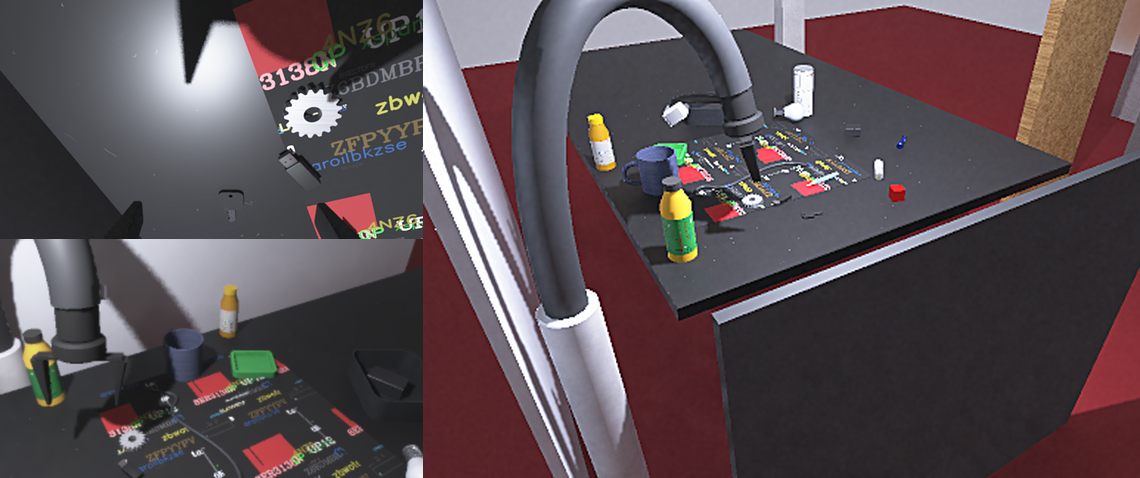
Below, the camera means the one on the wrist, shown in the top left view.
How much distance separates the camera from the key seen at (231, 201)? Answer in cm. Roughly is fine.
About 29cm from the camera.

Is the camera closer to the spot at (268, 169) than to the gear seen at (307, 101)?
No

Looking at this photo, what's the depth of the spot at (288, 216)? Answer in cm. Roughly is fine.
The spot at (288, 216) sits about 30cm away.

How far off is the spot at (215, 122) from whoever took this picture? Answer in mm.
It's 250mm away.

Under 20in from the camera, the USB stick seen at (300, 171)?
Yes

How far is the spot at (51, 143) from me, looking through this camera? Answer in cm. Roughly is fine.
Roughly 51cm from the viewpoint.

